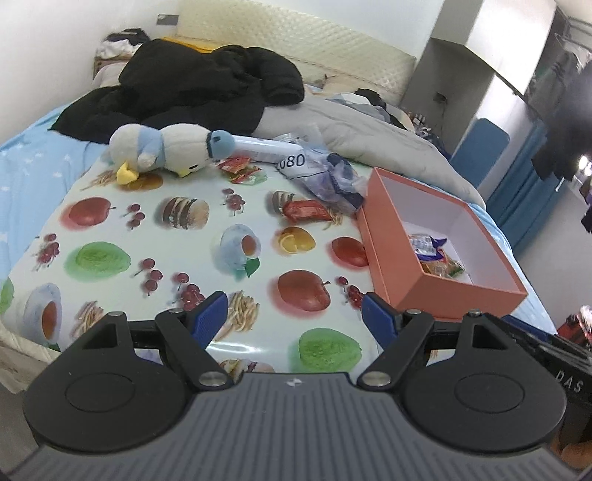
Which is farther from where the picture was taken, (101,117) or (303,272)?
(101,117)

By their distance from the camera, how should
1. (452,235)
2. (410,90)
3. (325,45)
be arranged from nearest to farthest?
(452,235) → (325,45) → (410,90)

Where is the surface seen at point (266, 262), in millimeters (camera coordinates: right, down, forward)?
(-46, 48, 446)

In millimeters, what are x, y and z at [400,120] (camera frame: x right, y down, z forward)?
(695, -736, 1629)

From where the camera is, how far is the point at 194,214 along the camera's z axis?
1.573ft

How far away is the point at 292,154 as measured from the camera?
66.9 cm

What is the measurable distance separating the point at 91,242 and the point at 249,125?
1.788 ft

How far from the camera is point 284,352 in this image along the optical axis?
1.069 feet

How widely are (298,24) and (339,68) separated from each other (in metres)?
0.453

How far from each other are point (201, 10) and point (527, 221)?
304.0 centimetres

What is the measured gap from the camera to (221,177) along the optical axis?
59.2 centimetres

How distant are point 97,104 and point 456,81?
2403 millimetres

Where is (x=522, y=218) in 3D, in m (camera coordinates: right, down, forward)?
(1.954, -0.117, 1.783)

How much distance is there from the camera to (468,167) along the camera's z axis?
1.684 m

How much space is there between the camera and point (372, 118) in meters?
1.207

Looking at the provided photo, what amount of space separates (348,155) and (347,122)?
18.2cm

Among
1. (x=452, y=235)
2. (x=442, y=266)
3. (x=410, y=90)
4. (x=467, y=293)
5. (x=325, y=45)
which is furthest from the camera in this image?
(x=410, y=90)

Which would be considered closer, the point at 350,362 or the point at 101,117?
the point at 350,362

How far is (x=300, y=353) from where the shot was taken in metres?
0.330

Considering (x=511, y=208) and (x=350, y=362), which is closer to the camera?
(x=350, y=362)

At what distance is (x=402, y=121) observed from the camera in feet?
5.354

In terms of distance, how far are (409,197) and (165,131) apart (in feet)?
1.885

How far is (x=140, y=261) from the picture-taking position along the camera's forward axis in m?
0.361
